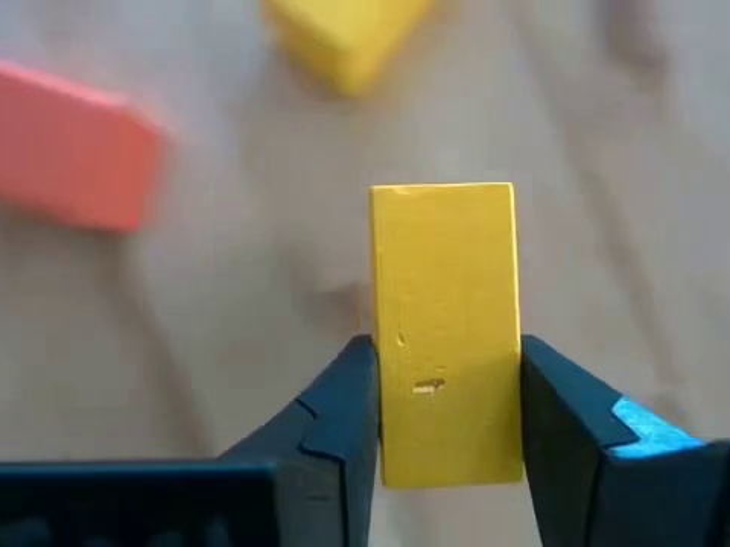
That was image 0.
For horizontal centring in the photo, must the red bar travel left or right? right
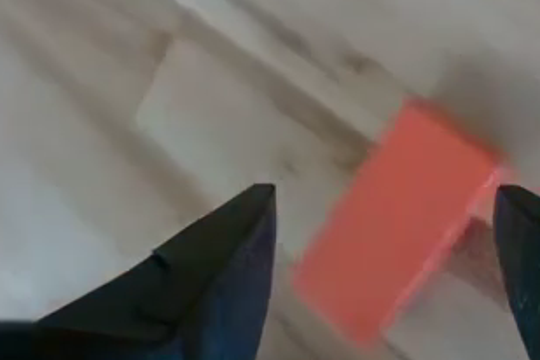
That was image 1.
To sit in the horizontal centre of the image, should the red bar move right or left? left
